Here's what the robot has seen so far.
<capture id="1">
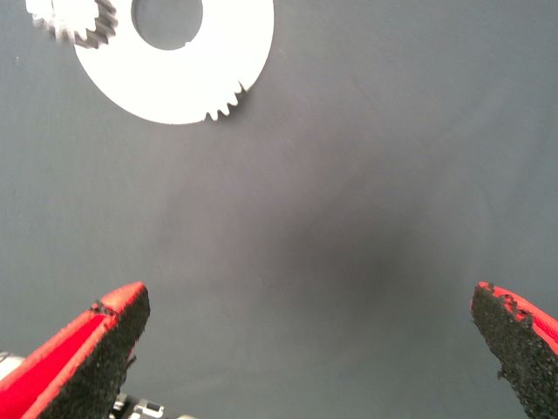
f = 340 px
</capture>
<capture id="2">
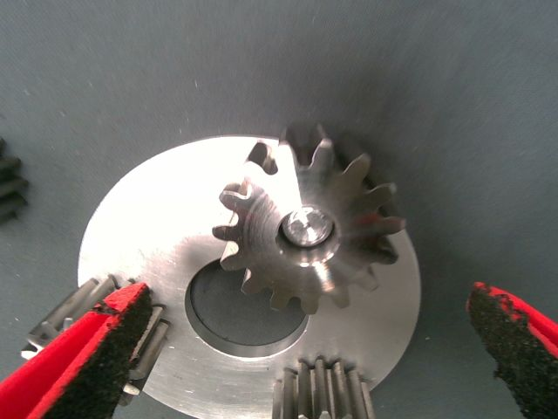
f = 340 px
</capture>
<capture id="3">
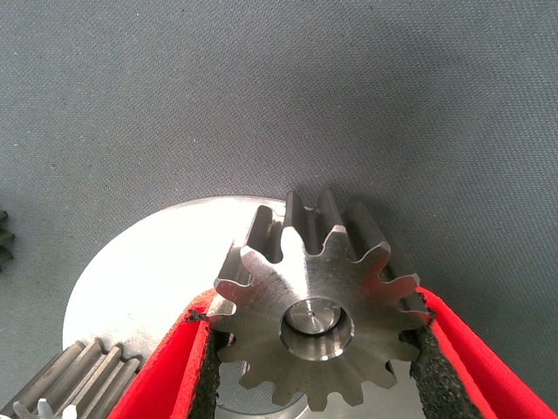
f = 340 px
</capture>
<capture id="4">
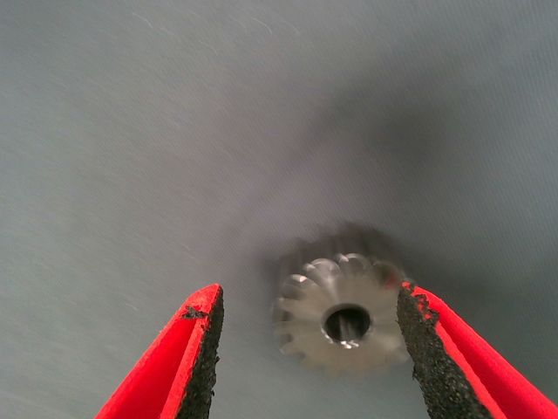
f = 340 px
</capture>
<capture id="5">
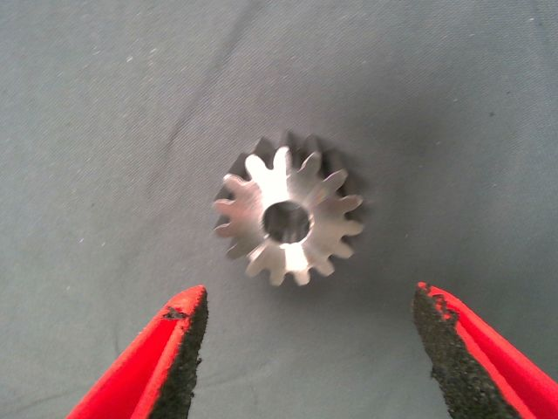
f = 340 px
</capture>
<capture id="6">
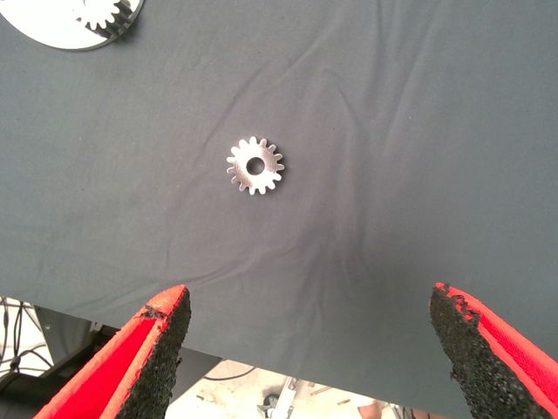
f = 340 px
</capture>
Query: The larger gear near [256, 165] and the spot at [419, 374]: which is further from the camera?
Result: The spot at [419, 374]
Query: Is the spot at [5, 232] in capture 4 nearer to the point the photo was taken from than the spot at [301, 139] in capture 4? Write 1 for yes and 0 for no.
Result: 0
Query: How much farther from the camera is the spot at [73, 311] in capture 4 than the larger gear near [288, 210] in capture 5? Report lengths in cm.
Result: 3.4 centimeters
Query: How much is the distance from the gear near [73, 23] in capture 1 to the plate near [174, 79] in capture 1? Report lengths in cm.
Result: 6.9 centimeters
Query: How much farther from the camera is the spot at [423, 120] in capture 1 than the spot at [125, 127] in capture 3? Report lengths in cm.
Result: 14.4 centimeters
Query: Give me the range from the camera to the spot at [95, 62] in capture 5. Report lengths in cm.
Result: 12.3 centimeters
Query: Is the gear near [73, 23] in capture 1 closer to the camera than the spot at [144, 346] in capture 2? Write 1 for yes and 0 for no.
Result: 0
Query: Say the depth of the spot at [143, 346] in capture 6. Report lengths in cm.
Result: 7.2 centimeters
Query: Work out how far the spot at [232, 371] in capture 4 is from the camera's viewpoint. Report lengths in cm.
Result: 16.0 centimeters
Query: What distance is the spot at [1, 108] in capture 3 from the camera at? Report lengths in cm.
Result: 10.4 centimeters
